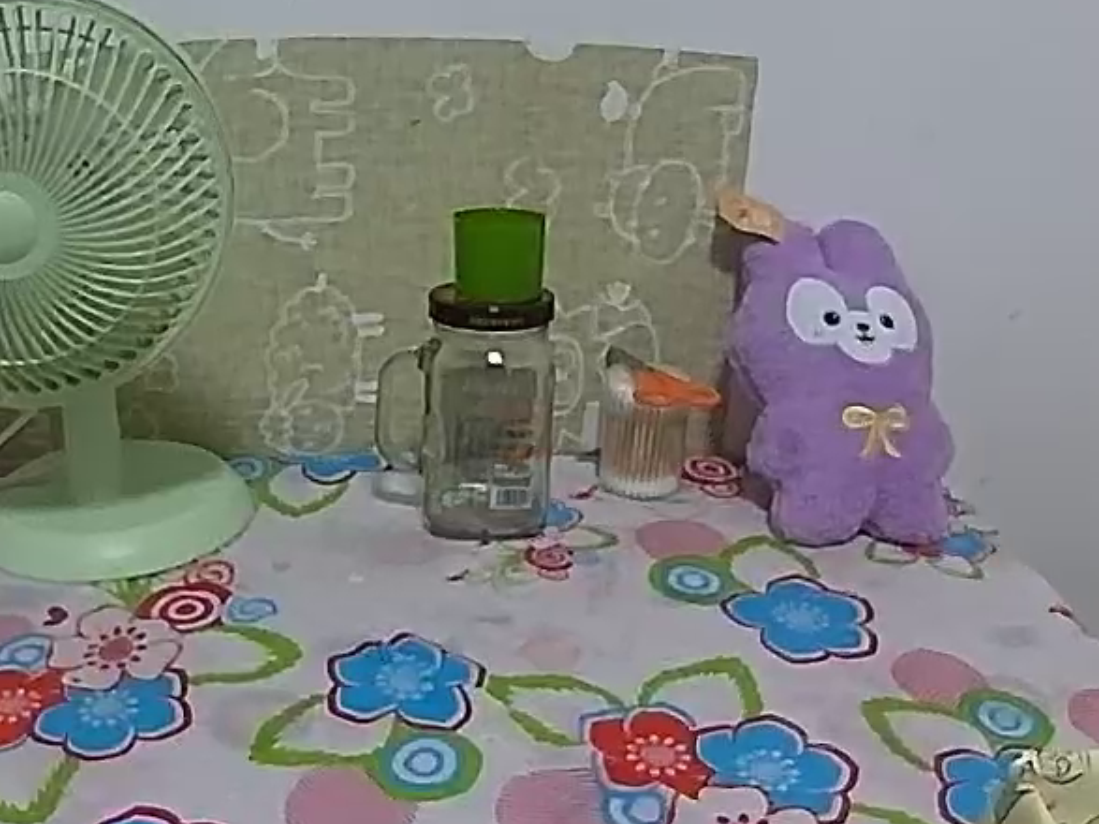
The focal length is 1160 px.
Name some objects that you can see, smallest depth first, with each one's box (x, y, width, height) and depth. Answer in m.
glass jar: [374, 283, 180, 258]; 0.657 m
purple plush toy: [728, 219, 227, 326]; 0.679 m
cotton swab container: [597, 352, 122, 146]; 0.712 m

